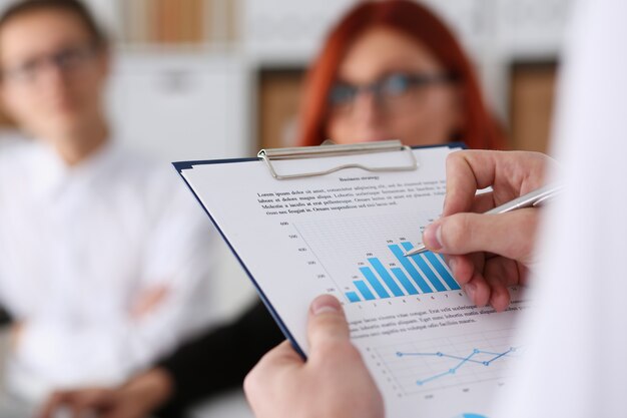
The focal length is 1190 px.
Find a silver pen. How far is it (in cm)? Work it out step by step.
Pixel: (509, 206)
Edge pixels: (405, 255), (563, 186)
Span in the image = √((563 − 405)² + (255 − 186)²) = 172 px
Actual span ≈ 10.7 cm
Depth = focal length × actual span ÷ span in the image = 1190 × 10.7 ÷ 172 = 74.0 cm
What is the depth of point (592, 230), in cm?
49.8
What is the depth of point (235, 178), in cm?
76.3
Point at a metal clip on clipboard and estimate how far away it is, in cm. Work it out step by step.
Pixel: (338, 152)
Edge pixels: (257, 156), (412, 154)
Span in the image = √((412 − 257)² + (156 − 154)²) = 155 px
Actual span ≈ 10.4 cm
Depth = focal length × actual span ÷ span in the image = 1190 × 10.4 ÷ 155 = 79.8 cm
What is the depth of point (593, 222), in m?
0.498
